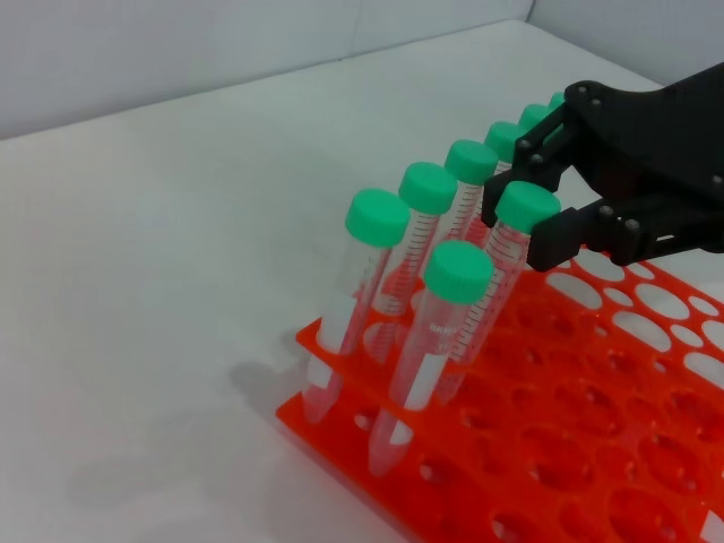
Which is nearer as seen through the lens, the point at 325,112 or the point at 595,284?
the point at 595,284

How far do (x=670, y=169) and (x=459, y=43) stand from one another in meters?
0.584

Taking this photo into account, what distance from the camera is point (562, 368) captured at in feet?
0.961

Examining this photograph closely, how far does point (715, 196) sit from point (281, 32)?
1.350 feet

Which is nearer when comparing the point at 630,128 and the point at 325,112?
the point at 630,128

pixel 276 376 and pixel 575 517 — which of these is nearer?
pixel 575 517

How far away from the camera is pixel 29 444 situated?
0.255 m

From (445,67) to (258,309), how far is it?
43.7 cm

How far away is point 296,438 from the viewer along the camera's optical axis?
0.947 feet

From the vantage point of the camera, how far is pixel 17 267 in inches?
12.77

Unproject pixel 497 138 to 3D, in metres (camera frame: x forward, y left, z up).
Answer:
(0.299, -0.062, 0.059)

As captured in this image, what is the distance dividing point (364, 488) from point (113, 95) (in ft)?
1.050

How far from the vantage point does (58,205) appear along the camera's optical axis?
1.205ft

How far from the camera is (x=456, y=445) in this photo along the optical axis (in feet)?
0.786

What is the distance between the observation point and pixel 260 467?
27.3cm

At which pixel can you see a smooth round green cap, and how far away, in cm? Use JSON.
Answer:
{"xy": [527, 208], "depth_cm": 23.5}

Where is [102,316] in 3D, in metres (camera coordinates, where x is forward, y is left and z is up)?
(0.314, 0.114, -0.019)

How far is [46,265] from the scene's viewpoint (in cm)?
33.1
